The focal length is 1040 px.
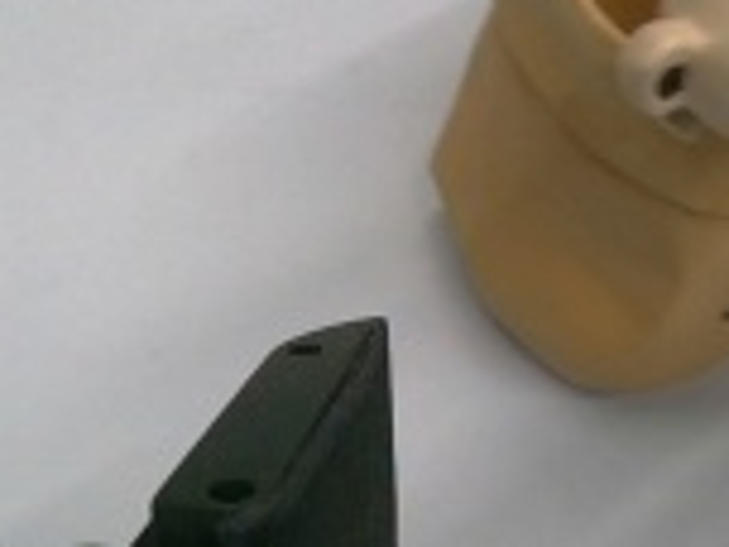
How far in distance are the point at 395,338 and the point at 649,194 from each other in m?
0.07

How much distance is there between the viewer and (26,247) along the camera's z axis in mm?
207

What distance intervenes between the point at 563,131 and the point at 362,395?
2.80 inches

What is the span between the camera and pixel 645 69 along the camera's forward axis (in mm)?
113

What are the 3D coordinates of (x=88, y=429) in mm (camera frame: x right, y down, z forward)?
(-46, 27, 190)

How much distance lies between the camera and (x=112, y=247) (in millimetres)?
208

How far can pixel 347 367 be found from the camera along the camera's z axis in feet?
0.31

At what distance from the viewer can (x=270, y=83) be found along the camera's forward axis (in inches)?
8.91

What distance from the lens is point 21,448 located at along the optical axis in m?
0.19

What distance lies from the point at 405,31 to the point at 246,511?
0.570 ft

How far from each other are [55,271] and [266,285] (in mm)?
37

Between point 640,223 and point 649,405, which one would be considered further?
point 649,405

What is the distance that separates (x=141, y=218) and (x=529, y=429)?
83 mm

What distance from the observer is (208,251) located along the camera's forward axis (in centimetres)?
20.7

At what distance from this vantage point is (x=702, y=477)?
0.608 feet

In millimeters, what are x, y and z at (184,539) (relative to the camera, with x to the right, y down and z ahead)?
(-13, 19, 78)

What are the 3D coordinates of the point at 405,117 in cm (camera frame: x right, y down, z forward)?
(0.9, -3.2, 22.4)

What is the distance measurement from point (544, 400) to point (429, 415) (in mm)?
22

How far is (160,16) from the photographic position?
0.767 ft
